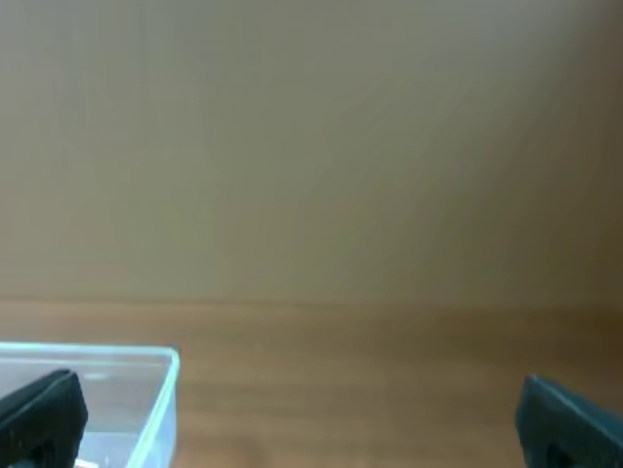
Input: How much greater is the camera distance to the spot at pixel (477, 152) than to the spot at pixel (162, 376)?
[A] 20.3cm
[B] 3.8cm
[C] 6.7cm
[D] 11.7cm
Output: [A]
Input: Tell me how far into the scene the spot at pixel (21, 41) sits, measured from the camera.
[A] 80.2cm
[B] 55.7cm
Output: [B]
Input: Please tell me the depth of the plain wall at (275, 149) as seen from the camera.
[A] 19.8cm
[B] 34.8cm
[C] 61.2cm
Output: [C]
